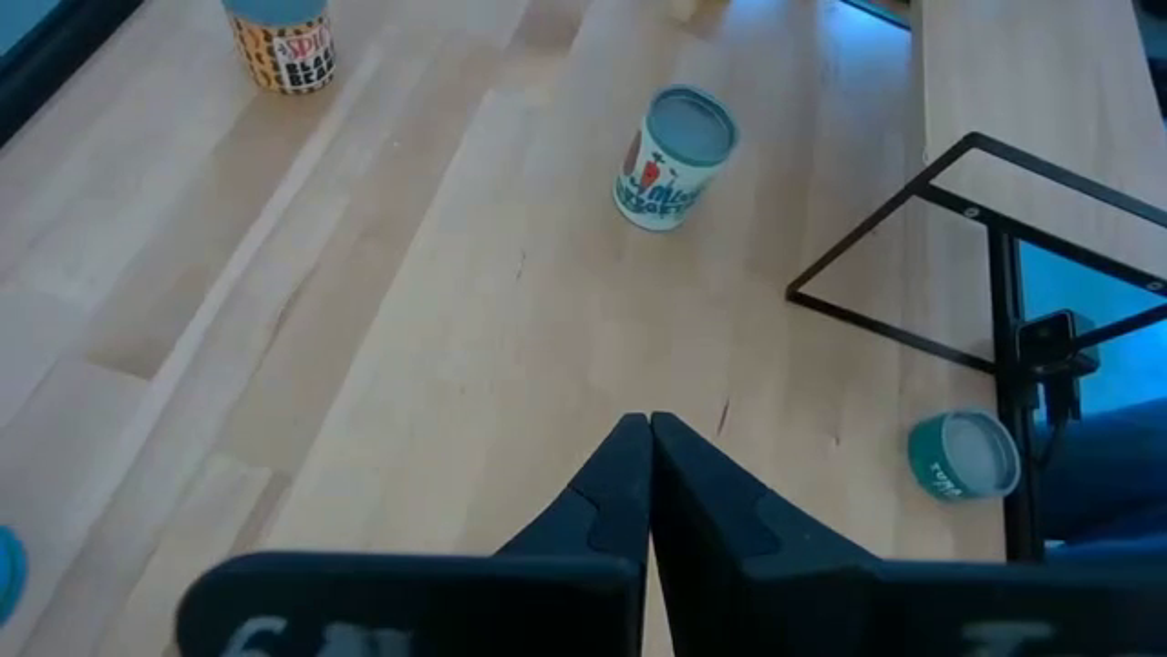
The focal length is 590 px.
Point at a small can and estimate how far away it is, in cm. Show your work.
Location: (686, 137)
Opposite edges: (634, 221), (710, 95)
Size in pixels = √((710 − 634)² + (221 − 95)²) = 147 px
Actual size ≈ 10.2 cm
Depth = focal length × actual size / size in pixels = 590 × 10.2 / 147 = 40.9 cm
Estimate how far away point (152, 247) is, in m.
0.353
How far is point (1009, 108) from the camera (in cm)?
38.0
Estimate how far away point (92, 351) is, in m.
0.323
